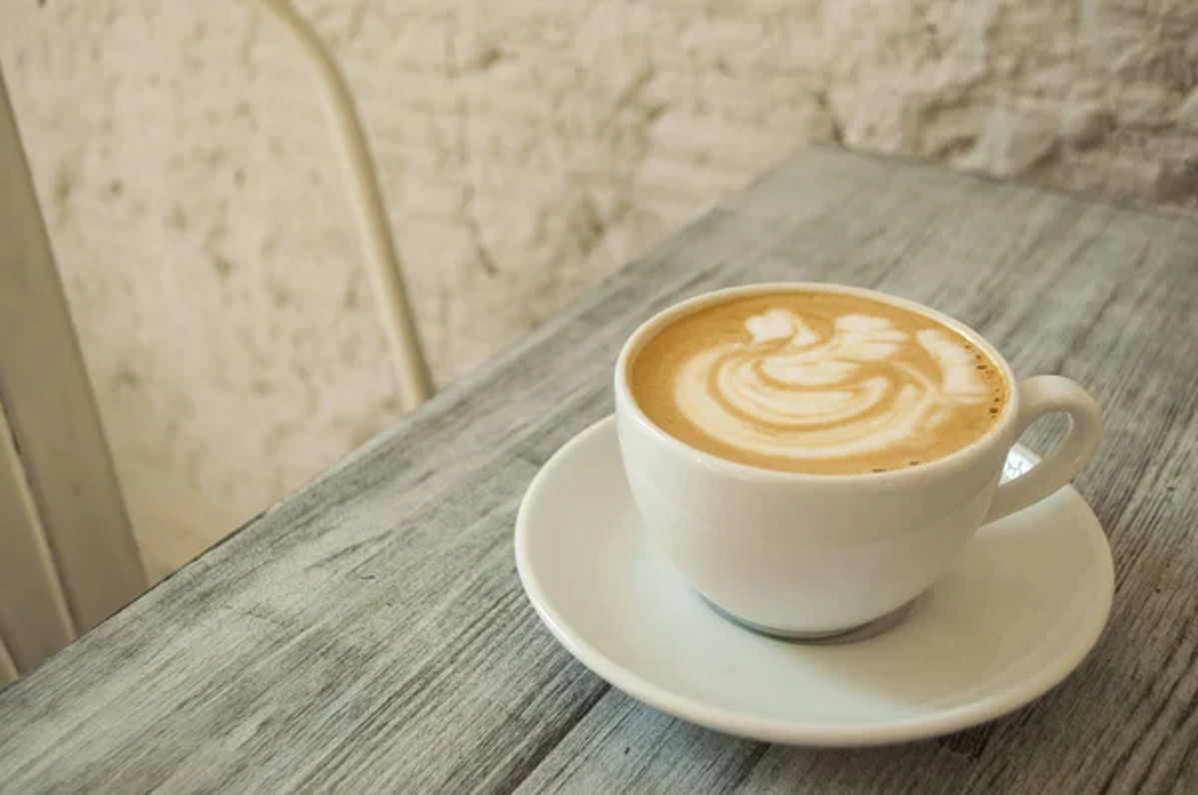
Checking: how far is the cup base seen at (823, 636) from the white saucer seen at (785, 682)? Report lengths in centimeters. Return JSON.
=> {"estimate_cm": 2.2}
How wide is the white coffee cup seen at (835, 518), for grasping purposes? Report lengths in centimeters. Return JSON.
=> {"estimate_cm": 10.9}
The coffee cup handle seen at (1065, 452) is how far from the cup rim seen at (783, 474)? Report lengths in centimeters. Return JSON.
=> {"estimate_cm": 8.6}
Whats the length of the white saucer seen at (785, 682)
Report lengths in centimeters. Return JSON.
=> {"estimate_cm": 14.1}
